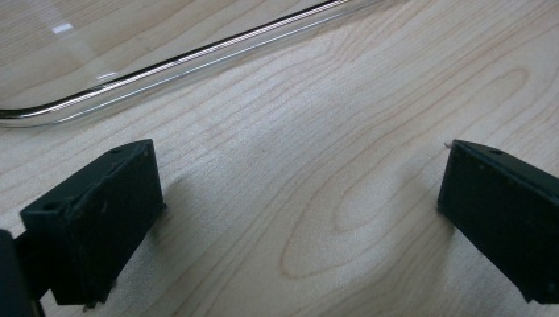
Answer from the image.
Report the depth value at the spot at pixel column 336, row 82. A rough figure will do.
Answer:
About 15 cm
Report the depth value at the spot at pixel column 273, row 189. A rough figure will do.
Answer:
About 13 cm
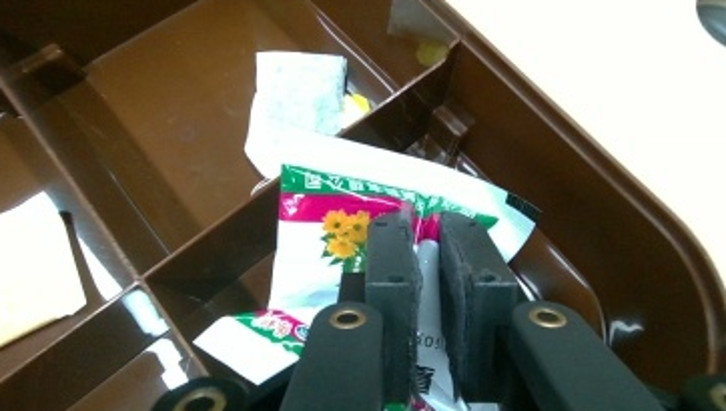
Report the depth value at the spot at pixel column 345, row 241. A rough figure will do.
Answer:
About 11 cm
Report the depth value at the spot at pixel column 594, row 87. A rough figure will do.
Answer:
About 21 cm
